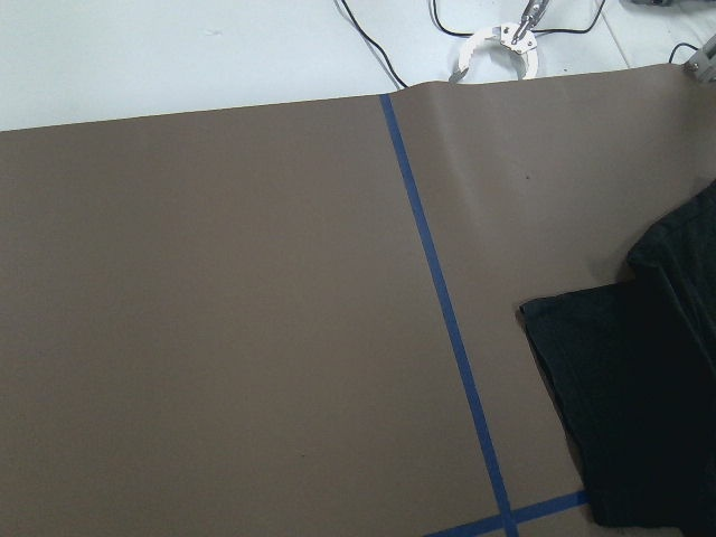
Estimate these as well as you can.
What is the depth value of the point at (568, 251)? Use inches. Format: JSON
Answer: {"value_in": 19.3}
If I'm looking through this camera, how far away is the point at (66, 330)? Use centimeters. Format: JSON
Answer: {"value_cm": 40.0}
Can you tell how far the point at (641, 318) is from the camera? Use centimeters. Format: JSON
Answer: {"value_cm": 47.3}
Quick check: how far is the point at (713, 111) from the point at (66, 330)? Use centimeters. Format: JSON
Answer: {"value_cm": 68.5}
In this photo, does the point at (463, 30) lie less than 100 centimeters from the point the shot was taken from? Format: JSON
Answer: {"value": true}
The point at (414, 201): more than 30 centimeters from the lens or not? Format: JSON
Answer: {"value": true}
